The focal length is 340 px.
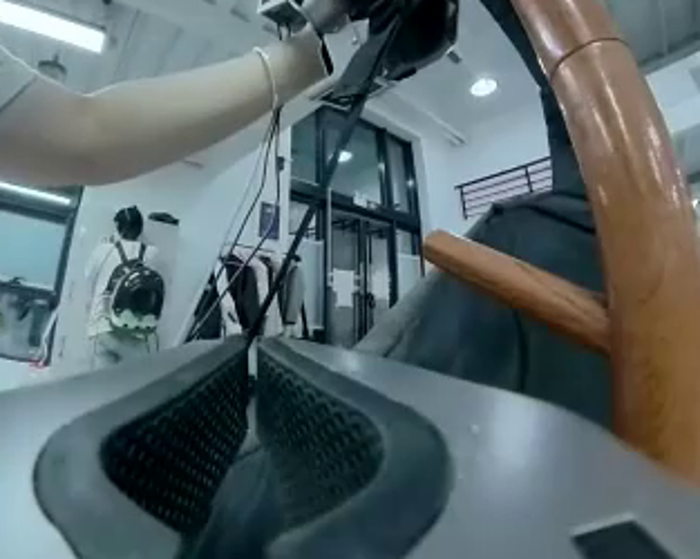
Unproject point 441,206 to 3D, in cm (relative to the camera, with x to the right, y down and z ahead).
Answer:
(187.6, -138.2, 691.4)

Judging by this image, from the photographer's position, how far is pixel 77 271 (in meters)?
2.020

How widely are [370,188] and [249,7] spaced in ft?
14.132

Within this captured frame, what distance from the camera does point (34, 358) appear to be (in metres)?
2.389

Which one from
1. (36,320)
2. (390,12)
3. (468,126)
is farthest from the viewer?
(468,126)

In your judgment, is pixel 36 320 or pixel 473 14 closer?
pixel 36 320

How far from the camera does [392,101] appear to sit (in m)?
5.337

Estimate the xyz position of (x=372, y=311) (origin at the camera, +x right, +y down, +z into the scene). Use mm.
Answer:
(360, 522, 5784)

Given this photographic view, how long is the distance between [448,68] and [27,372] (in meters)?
6.646

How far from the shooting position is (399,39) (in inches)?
9.11

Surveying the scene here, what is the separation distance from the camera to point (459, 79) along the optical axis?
5043 millimetres

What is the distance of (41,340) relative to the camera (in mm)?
2456

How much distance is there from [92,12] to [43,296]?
2.599 m

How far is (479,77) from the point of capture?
197.59 inches

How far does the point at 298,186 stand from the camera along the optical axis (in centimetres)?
446.9

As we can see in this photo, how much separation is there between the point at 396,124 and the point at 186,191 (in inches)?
157.79

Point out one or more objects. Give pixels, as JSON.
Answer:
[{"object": "pole", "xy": [625, 175]}]

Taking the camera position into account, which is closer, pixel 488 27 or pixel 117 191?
pixel 117 191
